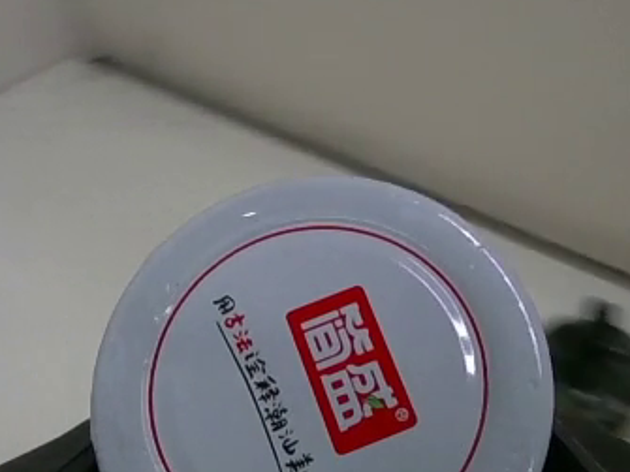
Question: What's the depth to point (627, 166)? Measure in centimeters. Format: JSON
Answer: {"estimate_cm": 50.5}

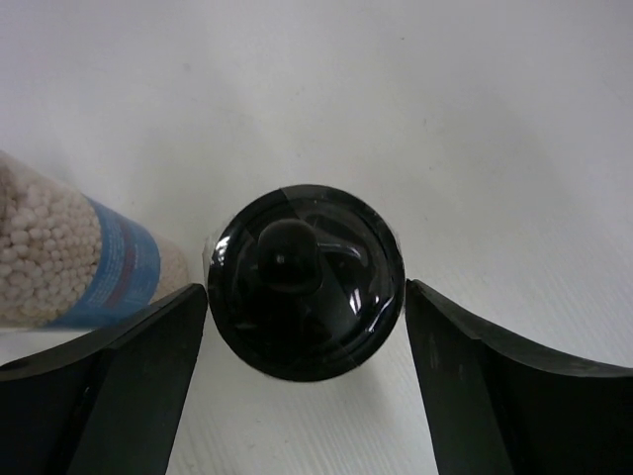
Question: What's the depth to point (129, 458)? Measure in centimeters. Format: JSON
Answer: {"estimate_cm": 8.8}

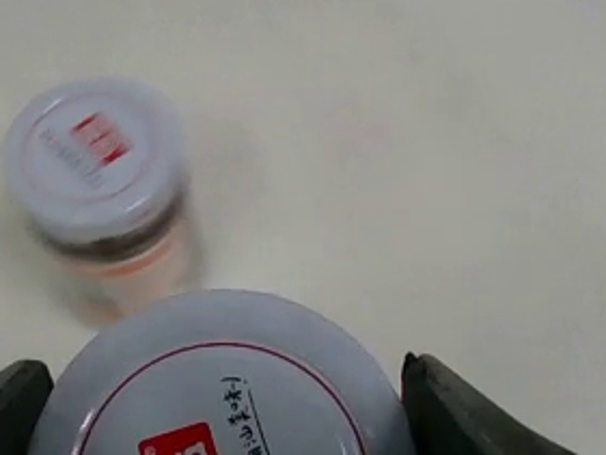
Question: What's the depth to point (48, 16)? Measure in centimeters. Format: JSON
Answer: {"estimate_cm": 43.2}

